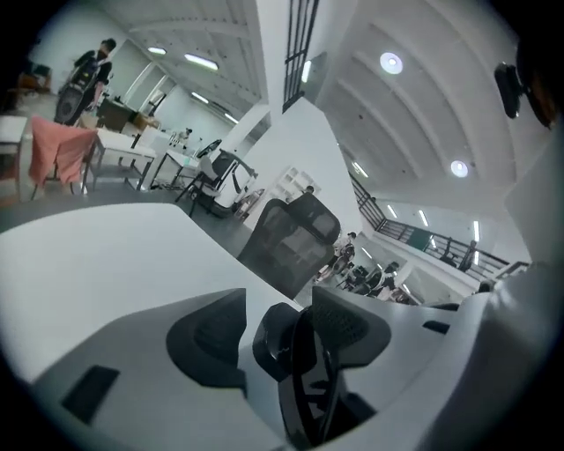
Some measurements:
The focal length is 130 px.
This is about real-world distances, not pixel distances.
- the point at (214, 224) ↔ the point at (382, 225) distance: 22.1 ft
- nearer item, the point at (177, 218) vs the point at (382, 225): the point at (177, 218)
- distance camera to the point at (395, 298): 9.6 ft
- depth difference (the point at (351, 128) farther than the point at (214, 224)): 9.3 ft
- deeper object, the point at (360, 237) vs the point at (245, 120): the point at (360, 237)
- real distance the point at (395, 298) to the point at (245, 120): 20.0 ft
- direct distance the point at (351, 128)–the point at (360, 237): 16.3 ft
